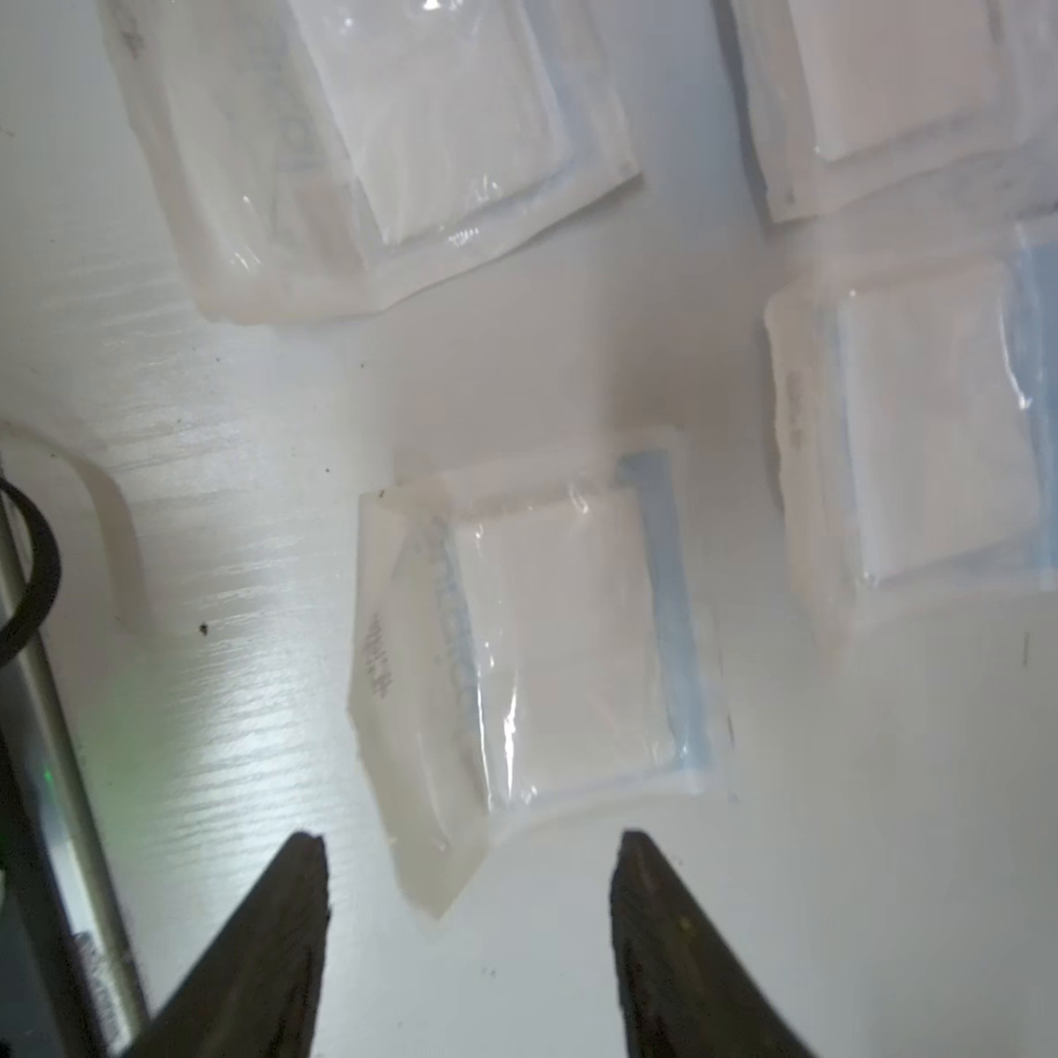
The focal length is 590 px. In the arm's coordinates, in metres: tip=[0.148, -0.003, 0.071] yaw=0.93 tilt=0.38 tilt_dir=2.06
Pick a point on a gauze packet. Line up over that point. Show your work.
Gauze packet: at (542, 631)
Going straight down, the gripper lands at: (430, 688)
Gap right in the image ≈ 0.032 m
Gap up in the image ≈ 0.014 m
Image right, in the arm's axes = (cos(yaw), sin(yaw)) = (cos(0.93), sin(0.93)) = (0.598, 0.802)
Image up, in the arm's axes = (-sin(yaw), cos(yaw)) = (-0.802, 0.598)
Move = gap right · image right + gap up · image up = 0.032 · (0.598, 0.802) + 0.014 · (-0.802, 0.598) = (0.008, 0.034) m
Target = tip + move = (0.148, -0.003) + (0.008, 0.034) = (0.156, 0.031) m
Distance to move = √(0.008² + 0.034²) = 0.035 m
Lined up before moving (within 0.02 m)? 0.035 ≥ 0.02, so no
